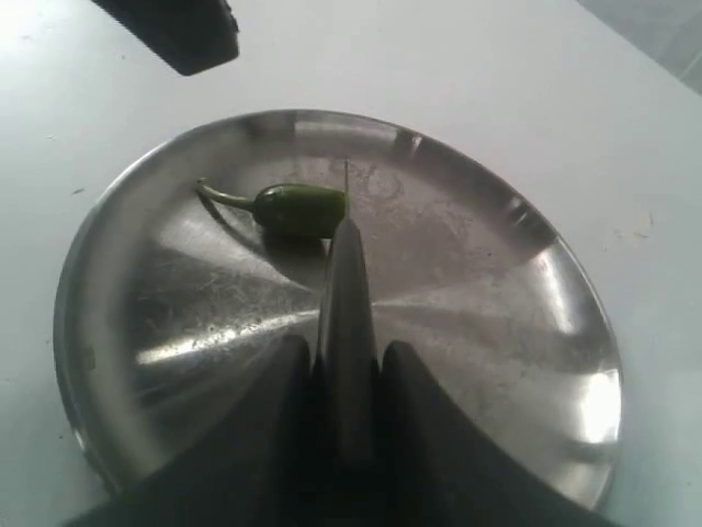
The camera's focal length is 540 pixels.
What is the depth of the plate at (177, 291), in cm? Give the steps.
True size ≈ 26.0 cm
Opposite edges: (58, 294), (605, 315)
Apparent size = sqrt((605 - 58)^2 + (315 - 294)^2) = 547 px
Distance = focal length * true size / apparent size = 540 * 26.0 / 547 = 25.7 cm
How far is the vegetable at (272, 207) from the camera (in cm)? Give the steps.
True size ≈ 6.5 cm
Opposite edges: (222, 203), (345, 213)
Apparent size = sqrt((345 - 222)^2 + (213 - 203)^2) = 123 px
Distance = focal length * true size / apparent size = 540 * 6.5 / 123 = 28.5 cm
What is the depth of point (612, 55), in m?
0.526
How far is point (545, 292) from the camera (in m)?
0.294
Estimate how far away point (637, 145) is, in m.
0.428
